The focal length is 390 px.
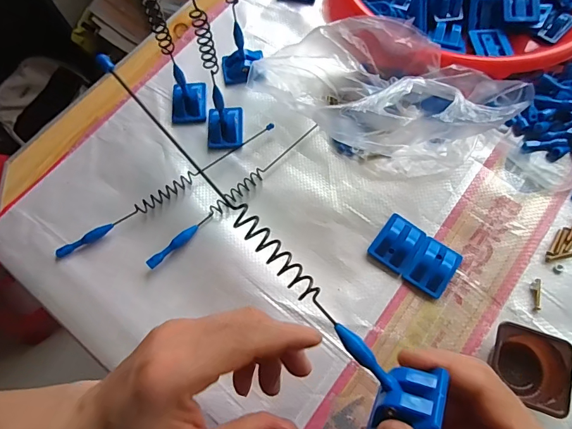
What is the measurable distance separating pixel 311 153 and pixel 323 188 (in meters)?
0.038

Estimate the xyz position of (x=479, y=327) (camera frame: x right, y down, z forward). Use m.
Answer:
(0.156, 0.091, 0.317)

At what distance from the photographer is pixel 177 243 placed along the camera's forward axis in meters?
0.347

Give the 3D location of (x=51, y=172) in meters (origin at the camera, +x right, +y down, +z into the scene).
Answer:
(-0.231, -0.041, 0.387)

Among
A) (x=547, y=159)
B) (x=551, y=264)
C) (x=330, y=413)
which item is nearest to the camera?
(x=330, y=413)

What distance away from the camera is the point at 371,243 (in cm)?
34.3

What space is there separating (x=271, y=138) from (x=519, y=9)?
0.284 m

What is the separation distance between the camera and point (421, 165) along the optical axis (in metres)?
0.364

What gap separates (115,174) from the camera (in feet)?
1.225

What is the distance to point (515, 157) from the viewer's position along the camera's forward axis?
0.372m

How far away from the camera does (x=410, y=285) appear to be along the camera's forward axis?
1.091 feet

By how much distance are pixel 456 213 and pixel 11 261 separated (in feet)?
1.321

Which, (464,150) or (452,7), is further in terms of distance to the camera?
(452,7)

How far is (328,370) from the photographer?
0.310 m

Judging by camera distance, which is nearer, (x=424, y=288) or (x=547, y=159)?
(x=424, y=288)

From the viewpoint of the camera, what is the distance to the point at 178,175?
36.7 centimetres

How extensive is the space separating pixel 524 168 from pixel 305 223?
212 millimetres

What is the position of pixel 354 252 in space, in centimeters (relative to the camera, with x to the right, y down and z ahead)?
(5.9, 3.3, 34.4)

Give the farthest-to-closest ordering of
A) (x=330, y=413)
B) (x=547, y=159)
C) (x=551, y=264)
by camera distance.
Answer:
(x=547, y=159) > (x=551, y=264) > (x=330, y=413)

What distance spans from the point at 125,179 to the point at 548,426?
403 millimetres

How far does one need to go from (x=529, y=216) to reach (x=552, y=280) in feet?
0.189

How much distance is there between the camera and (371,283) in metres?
0.334

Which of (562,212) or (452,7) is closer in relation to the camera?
(562,212)
